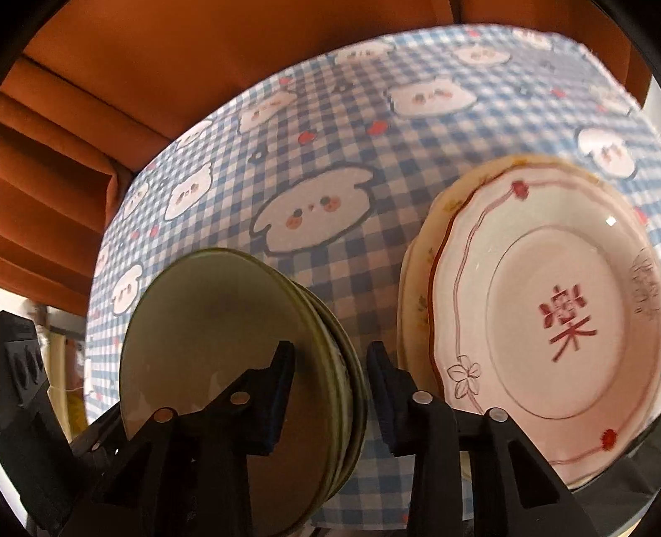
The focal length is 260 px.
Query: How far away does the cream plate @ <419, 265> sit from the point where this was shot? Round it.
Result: Depth: 13 centimetres.
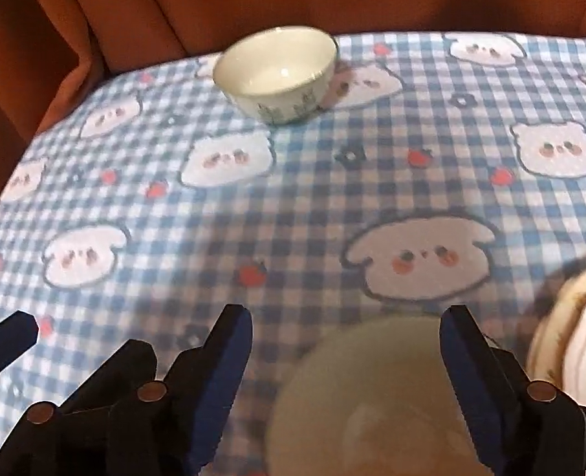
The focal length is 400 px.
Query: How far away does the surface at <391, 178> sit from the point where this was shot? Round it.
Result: Depth: 34 centimetres.
